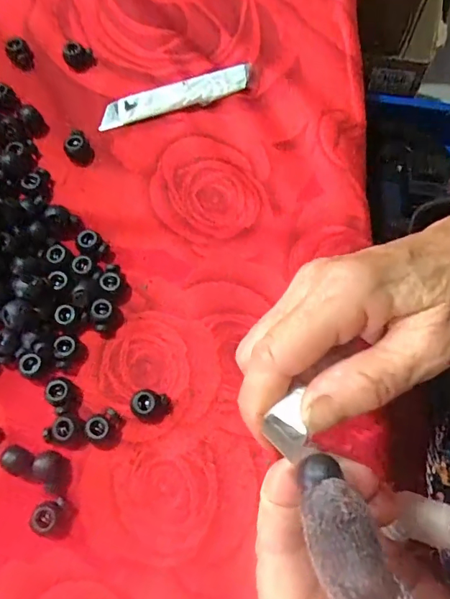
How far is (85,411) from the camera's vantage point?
25.2cm

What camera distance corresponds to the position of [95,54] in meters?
0.323

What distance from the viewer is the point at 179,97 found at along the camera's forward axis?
30.3cm

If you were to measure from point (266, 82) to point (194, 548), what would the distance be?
11.22 inches

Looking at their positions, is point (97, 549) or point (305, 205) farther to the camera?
point (305, 205)

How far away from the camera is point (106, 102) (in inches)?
12.29

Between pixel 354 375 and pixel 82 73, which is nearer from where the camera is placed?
pixel 354 375

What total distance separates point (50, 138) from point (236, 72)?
0.129 meters

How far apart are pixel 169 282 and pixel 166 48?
166mm

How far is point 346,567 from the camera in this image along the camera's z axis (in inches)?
5.84

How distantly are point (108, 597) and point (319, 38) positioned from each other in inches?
14.34

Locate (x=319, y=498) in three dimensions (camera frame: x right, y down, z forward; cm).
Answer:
(3.1, 6.5, 15.0)

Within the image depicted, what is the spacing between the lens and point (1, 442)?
0.246 m

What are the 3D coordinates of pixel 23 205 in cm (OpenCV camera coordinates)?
(-11.9, -5.6, 27.2)

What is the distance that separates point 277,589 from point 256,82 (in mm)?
289

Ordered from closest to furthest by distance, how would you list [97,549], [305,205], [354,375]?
[354,375], [97,549], [305,205]

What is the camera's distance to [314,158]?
0.957 feet

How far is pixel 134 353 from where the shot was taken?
0.263 m

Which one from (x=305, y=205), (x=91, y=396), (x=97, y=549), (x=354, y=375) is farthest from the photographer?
(x=305, y=205)

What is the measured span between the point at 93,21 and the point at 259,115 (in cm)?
14.3

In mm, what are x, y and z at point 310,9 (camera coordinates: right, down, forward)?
(62, -211, 336)

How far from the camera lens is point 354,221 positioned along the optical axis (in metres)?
0.275

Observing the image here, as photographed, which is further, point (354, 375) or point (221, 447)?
point (221, 447)
